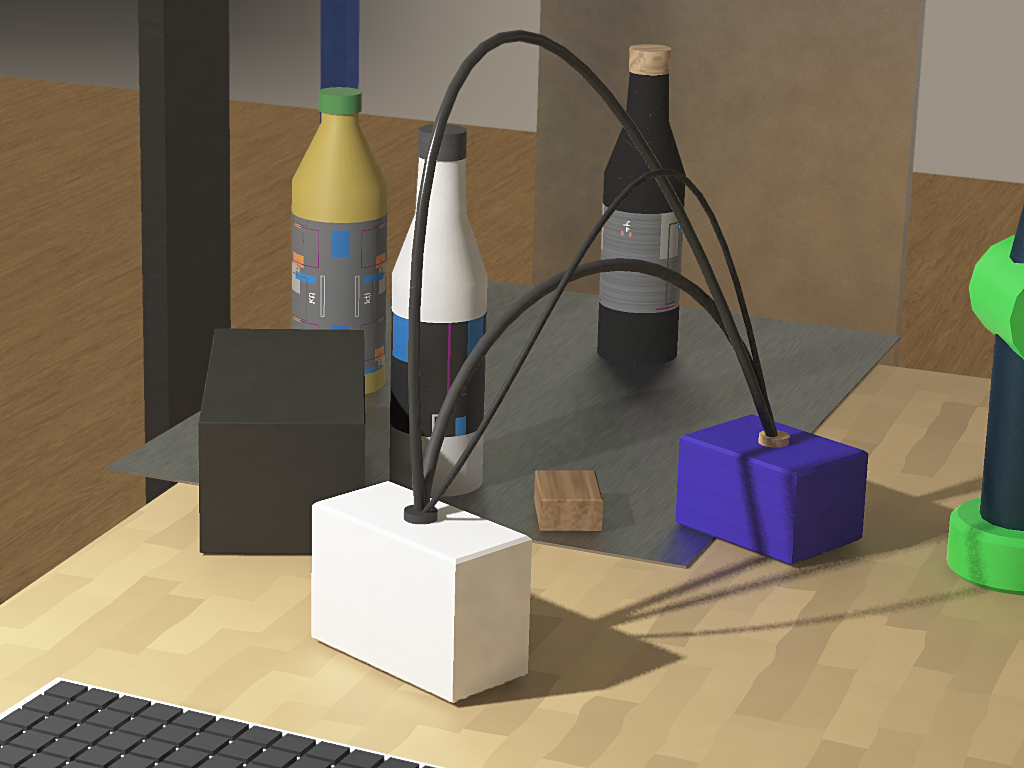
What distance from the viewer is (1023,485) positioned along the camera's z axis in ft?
5.071

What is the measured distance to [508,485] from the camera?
5.580 ft

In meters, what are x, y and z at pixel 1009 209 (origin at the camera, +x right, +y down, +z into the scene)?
(1.112, -0.390, 5.915)

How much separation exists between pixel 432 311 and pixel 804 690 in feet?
1.212

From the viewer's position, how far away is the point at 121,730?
4.288 feet

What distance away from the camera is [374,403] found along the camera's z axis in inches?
72.93

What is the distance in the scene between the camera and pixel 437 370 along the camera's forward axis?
5.416 feet

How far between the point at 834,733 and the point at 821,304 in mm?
2597

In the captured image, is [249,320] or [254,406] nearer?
[254,406]

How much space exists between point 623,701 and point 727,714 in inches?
2.18

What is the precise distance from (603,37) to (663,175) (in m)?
2.445

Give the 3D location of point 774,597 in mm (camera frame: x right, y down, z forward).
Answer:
(153, 124, 1538)

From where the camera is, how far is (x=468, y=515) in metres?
1.418

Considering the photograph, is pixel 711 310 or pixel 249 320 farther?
pixel 249 320

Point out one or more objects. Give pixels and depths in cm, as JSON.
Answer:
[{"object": "block", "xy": [568, 501], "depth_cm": 161.8}, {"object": "bottle", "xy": [441, 324], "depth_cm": 164.2}]

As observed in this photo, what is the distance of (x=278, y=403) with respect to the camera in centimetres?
158.5

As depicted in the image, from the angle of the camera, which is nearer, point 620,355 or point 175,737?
point 175,737

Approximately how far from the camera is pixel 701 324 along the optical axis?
2.061 meters
